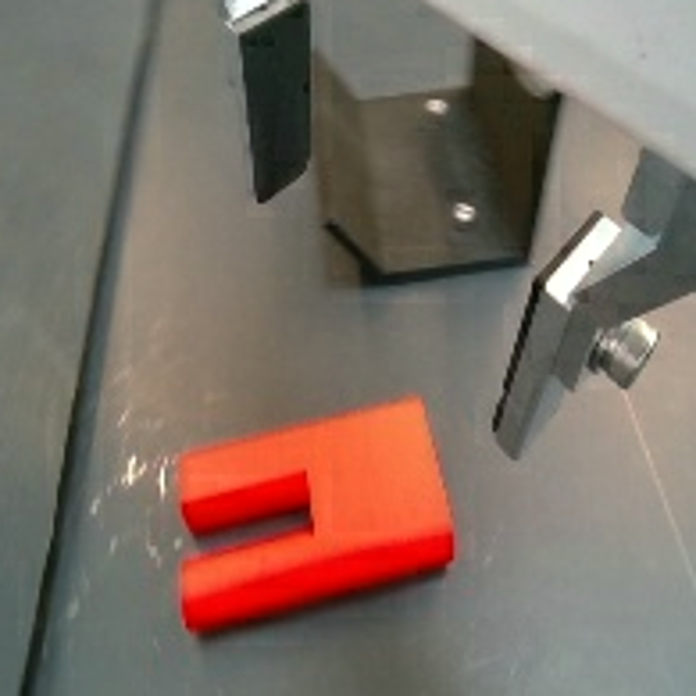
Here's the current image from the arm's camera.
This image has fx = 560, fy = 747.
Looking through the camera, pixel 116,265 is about three hundred nine millimetres away.
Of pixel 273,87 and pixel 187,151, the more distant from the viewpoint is pixel 187,151.
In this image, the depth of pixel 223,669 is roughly two hundred millimetres.
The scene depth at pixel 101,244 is three hundred two millimetres.
